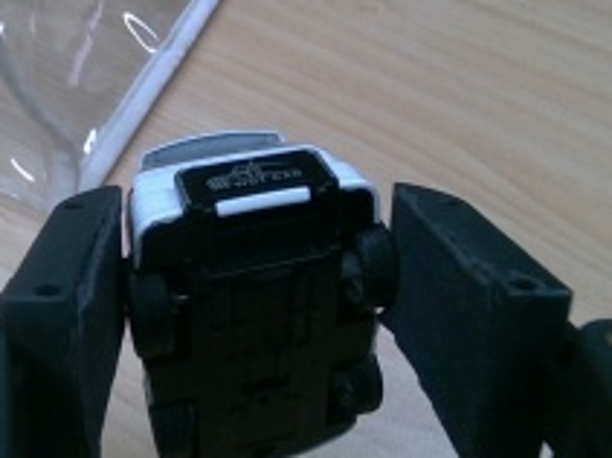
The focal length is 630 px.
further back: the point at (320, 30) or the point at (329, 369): The point at (320, 30)
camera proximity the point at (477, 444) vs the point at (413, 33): The point at (477, 444)
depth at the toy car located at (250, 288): 9 cm
